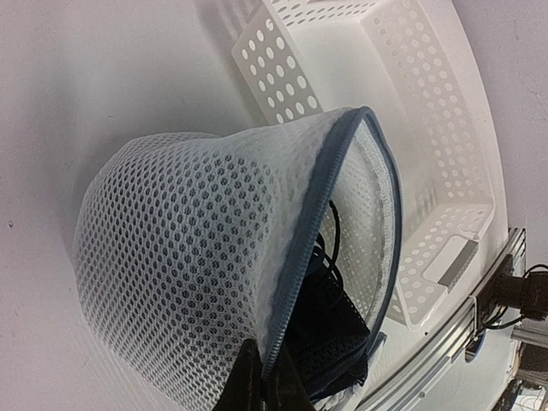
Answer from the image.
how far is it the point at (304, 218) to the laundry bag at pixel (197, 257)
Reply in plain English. Going straight from the point at (304, 218) to the laundry bag at pixel (197, 257) covers 48 millimeters.
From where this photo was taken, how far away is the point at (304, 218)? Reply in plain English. Looking through the camera, the point at (304, 218) is about 76 millimeters away.
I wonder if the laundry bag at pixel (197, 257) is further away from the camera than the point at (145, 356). No
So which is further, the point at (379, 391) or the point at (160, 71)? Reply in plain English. Between the point at (379, 391) and the point at (160, 71), the greater distance from the camera belongs to the point at (379, 391).
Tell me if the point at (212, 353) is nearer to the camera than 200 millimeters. Yes
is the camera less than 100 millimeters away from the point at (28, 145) No
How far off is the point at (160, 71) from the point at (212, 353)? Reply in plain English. The real-world distance between the point at (212, 353) and the point at (160, 71) is approximately 200 millimeters.
